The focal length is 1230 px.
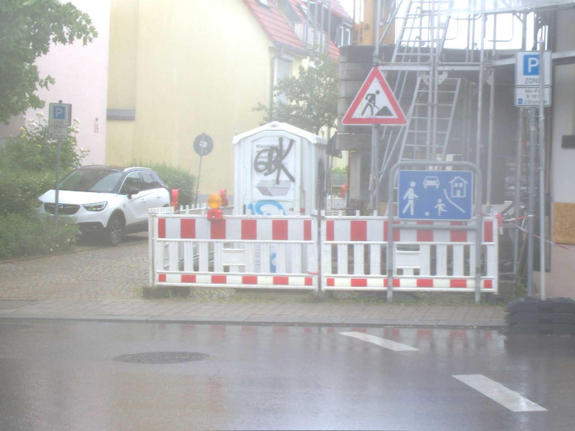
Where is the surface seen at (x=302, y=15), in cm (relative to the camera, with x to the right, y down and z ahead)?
(60, -774, 4807)

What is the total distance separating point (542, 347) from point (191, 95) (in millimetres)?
30204

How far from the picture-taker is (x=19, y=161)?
2772cm

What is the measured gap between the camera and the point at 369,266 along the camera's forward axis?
1871 centimetres

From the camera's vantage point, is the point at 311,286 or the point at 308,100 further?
the point at 308,100

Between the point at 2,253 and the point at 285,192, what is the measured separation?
689 cm

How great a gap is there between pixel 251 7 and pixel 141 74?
5.00m

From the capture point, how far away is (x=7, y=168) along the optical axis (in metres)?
25.1

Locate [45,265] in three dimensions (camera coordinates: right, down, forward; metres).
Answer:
(-3.96, 0.81, 20.20)

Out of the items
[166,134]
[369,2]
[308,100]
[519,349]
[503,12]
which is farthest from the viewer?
[166,134]

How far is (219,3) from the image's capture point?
41036mm

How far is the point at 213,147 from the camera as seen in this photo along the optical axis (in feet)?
113

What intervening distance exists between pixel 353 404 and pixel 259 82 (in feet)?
107

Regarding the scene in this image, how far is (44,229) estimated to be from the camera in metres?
21.9

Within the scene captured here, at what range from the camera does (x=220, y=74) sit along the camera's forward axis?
41071 mm

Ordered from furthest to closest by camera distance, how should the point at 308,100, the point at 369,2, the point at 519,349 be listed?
1. the point at 308,100
2. the point at 369,2
3. the point at 519,349

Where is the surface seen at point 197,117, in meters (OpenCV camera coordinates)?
(-3.04, -3.28, 41.40)

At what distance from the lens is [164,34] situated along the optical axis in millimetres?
41629

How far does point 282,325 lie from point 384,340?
67.1 inches

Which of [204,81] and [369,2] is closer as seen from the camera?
[369,2]

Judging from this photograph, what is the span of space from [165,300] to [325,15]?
31.4 meters

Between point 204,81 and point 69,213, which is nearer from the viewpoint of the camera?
point 69,213

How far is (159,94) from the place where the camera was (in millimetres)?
41724
